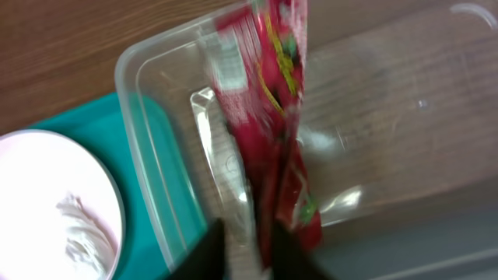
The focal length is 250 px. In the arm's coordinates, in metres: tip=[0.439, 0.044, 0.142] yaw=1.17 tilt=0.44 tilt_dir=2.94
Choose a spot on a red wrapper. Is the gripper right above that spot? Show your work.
Red wrapper: at (257, 58)
Spot straight below the gripper: (262, 176)
Gap right in the image ≈ 0.003 m
Gap up in the image ≈ 0.071 m
Image right, in the arm's axes = (cos(yaw), sin(yaw)) = (cos(1.17), sin(1.17)) = (0.390, 0.921)
Image up, in the arm's axes = (-sin(yaw), cos(yaw)) = (-0.921, 0.390)
Move = gap right × image right + gap up × image up = 0.003 × (0.390, 0.921) + 0.071 × (-0.921, 0.390) = (-0.064, 0.030) m
Goal = tip + move = (0.439, 0.044) + (-0.064, 0.030) = (0.375, 0.074) m
Distance to move = √((-0.064)² + 0.030²) = 0.071 m
Lined up (within 0.02 m)? 0.071 ≥ 0.02, so no
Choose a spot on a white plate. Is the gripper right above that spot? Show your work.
White plate: at (50, 169)
Spot straight below the gripper: (262, 176)
Gap right in the image ≈ -0.217 m
Gap up in the image ≈ 0.002 m
Image right, in the arm's axes = (cos(yaw), sin(yaw)) = (cos(1.17), sin(1.17)) = (0.390, 0.921)
Image up, in the arm's axes = (-sin(yaw), cos(yaw)) = (-0.921, 0.390)
Move = gap right × image right + gap up × image up = -0.217 × (0.390, 0.921) + 0.002 × (-0.921, 0.390) = (-0.086, -0.199) m
Goal = tip + move = (0.439, 0.044) + (-0.086, -0.199) = (0.353, -0.155) m
Distance to move = √((-0.086)² + (-0.199)²) = 0.217 m
Lined up (within 0.02 m)? 0.217 ≥ 0.02, so no
